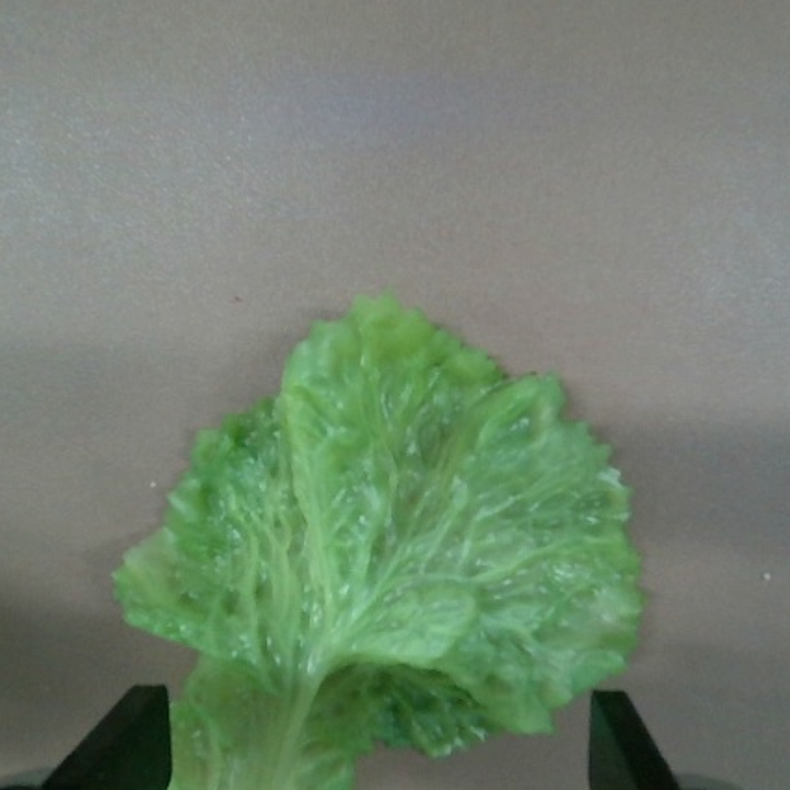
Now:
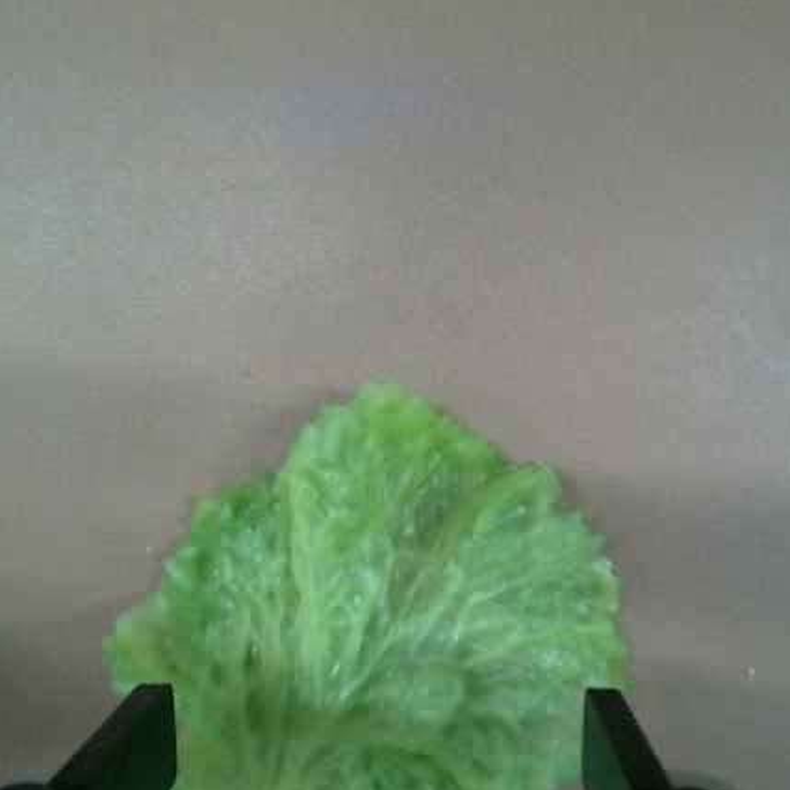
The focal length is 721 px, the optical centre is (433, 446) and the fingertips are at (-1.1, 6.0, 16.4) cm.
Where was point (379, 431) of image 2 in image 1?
[374, 347]
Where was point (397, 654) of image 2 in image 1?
[406, 573]
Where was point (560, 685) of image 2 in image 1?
[573, 597]
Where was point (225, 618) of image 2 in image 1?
[233, 548]
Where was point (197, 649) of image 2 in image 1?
[207, 580]
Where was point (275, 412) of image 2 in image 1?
[269, 338]
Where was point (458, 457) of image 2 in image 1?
[458, 372]
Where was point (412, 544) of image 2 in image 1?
[416, 463]
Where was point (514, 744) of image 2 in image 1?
[528, 657]
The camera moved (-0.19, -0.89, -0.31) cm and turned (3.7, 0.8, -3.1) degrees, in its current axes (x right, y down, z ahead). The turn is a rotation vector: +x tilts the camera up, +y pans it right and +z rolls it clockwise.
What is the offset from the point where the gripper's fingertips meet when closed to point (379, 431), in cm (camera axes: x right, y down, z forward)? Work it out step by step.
In image 1: (374, 347)
Lens distortion: small
Corrected for the turn = (374, 347) rotated by (-3.7, -0.8, 3.1) degrees = (368, 391)
Shift in y = 391 - 431 = -40 px
Pixels from centre = 391 - 446 = -55 px
Depth = (focal length × move down - pixels from centre × move ahead) / shift = (721 × (-0.89) - (-55) × (-0.31)) / (-40) = (-641.69 - 17.05) / (-40) = -658.74 / (-40) = 16.5 cm
Right of the camera = (x - centre x) × depth / focal length = (379 - 433) × 16.5 / 721 = -1.2 cm
Down from the camera = (y - centre y) × depth / focal length = (431 - 446) × 16.5 / 721 = -0.3 cm
From the fingertips = (right, down, depth) - fingertips = (-1.2, -0.3, 16.5) - (-1.1, 6.0, 16.4) = (-0.1, -6.3, 0.1) cm
Would closing now pinch that exact spot? no
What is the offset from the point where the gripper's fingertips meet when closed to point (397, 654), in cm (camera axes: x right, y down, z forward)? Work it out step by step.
In image 1: (406, 573)
Lens distortion: small
Corrected for the turn = (406, 573) rotated by (-3.7, -0.8, 3.1) degrees = (387, 620)
Shift in y = 620 - 654 = -34 px
Pixels from centre = 620 - 446 = 174 px
Depth = (focal length × move down - pixels from centre × move ahead) / shift = (721 × (-0.89) - 174 × (-0.31)) / (-34) = (-641.69 - (-53.94)) / (-34) = -587.75 / (-34) = 17.3 cm
Right of the camera = (x - centre x) × depth / focal length = (397 - 433) × 17.3 / 721 = -0.9 cm
Down from the camera = (y - centre y) × depth / focal length = (654 - 446) × 17.3 / 721 = 5.0 cm
From the fingertips = (right, down, depth) - fingertips = (-0.9, 5.0, 17.3) - (-1.1, 6.0, 16.4) = (0.2, -1.0, 0.9) cm
Would closing now pinch that exact spot? maybe
